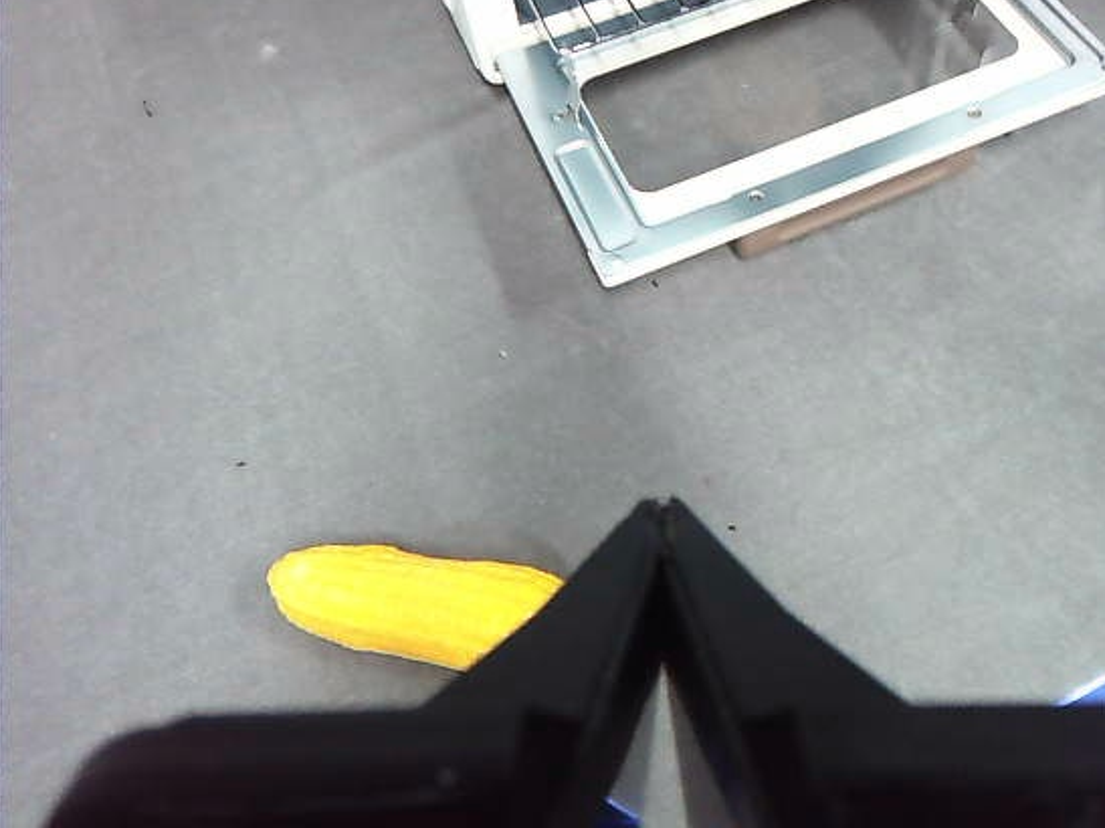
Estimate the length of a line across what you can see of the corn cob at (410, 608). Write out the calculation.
Actual size: about 4.1 cm
Endpoints: (404, 657), (418, 553)
Size in the image = sqrt((418 - 404)^2 + (657 - 553)^2) = 105 px
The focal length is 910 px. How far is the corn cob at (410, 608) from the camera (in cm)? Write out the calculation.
Depth = focal length * actual size / size in the image = 910 * 4.1 / 105 = 35.5 cm
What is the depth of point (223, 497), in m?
0.434
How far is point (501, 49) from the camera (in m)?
0.494
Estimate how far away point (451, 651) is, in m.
0.362
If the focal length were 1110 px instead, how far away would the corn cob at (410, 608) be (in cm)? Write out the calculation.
Depth = focal length * actual size / size in the image = 1110 * 4.1 / 105 = 43.3 cm
